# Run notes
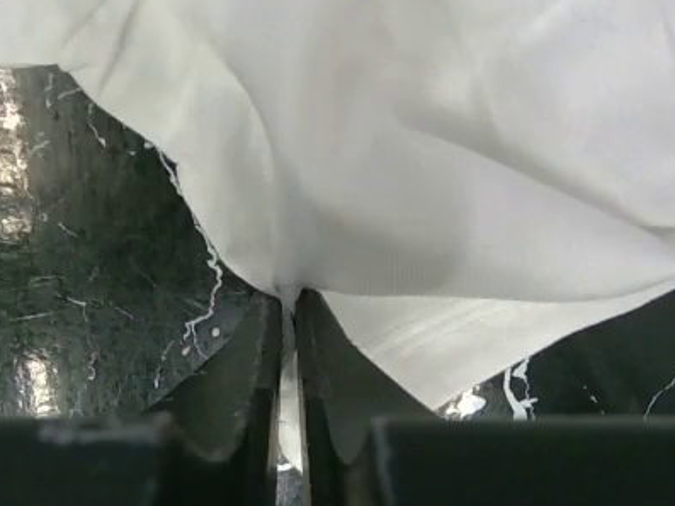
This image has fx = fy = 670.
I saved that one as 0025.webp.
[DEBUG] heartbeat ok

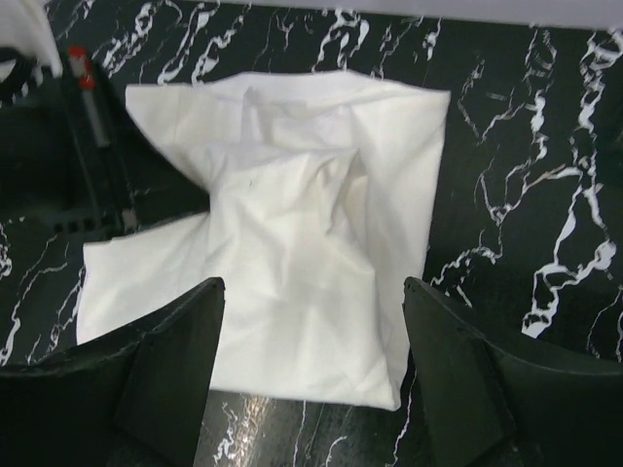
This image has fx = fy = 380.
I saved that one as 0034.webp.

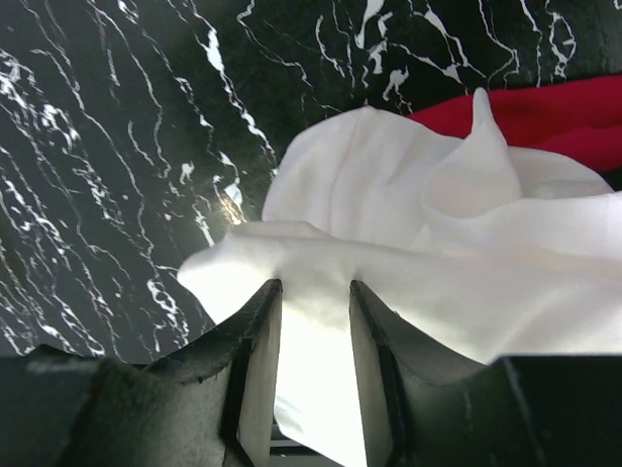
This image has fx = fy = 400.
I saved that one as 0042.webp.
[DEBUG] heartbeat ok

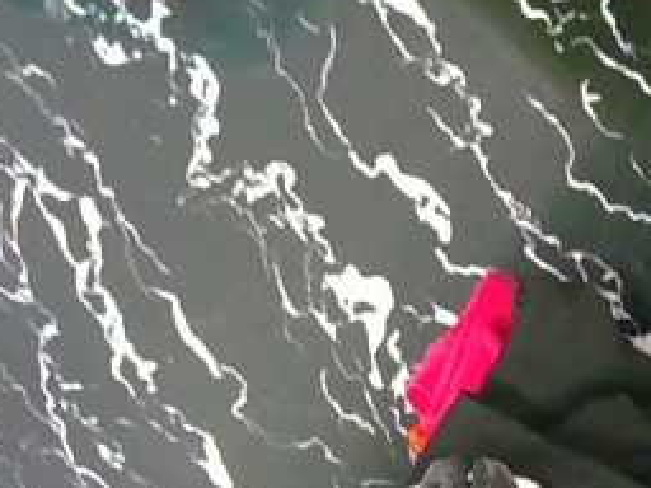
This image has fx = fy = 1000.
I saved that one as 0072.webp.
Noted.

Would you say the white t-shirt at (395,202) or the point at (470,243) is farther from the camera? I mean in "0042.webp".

the white t-shirt at (395,202)

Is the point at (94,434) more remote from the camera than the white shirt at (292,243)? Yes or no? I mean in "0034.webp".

no

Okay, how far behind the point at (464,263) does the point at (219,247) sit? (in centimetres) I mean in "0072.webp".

around 9.1 centimeters

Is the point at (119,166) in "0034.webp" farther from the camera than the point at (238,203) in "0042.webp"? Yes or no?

no

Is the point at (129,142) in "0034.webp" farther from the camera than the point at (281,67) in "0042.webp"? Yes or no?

no

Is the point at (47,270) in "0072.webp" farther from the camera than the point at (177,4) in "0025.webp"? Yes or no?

yes

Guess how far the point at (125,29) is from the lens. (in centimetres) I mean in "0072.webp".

around 56.7 centimeters

